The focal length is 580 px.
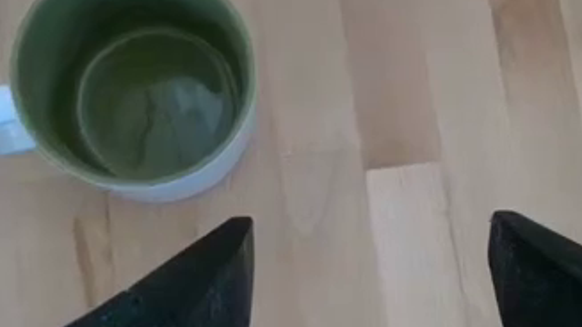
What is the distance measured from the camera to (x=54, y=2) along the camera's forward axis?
236 millimetres

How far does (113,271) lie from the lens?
12.22 inches

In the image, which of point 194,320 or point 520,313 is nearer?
point 194,320

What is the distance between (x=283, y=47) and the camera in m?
0.333

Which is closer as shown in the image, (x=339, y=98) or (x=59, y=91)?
(x=59, y=91)

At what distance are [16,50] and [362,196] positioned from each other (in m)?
0.189

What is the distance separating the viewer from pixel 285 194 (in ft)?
1.064

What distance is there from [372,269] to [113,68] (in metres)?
0.178

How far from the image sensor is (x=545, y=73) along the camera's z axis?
13.70 inches

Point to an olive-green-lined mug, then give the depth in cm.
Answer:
(136, 79), 31.4 cm

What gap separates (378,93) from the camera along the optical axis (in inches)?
13.21

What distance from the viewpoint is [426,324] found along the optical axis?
1.067 ft

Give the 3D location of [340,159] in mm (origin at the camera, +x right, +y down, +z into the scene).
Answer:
(29, -3, 329)

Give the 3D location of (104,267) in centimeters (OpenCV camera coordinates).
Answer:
(-9.7, 5.4, 31.0)

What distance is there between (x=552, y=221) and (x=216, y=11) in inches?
9.09

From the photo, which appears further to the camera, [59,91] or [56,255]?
[56,255]

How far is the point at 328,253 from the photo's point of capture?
0.323m

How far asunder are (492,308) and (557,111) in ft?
0.413
